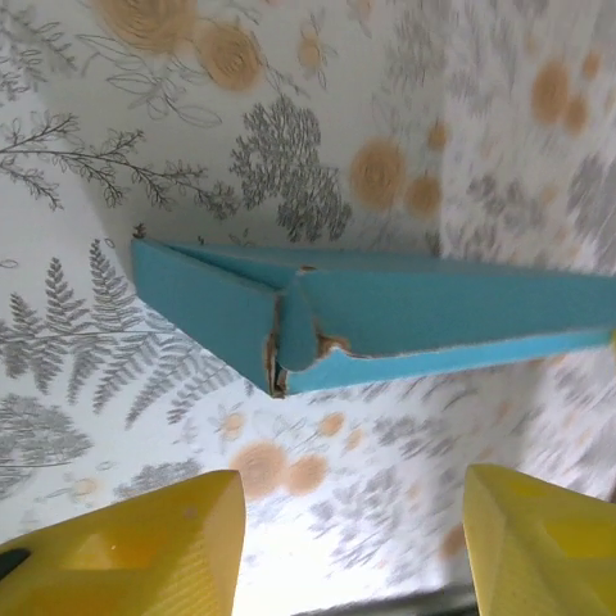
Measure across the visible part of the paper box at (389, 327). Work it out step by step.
Actual span ~ 20.8 cm
Edge pixels: (163, 315), (608, 340)
Span in the image = sqrt((608 - 163)**2 + (340 - 315)**2) = 446 px
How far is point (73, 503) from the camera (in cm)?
24.5
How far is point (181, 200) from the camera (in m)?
0.23
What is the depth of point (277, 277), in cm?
13.8
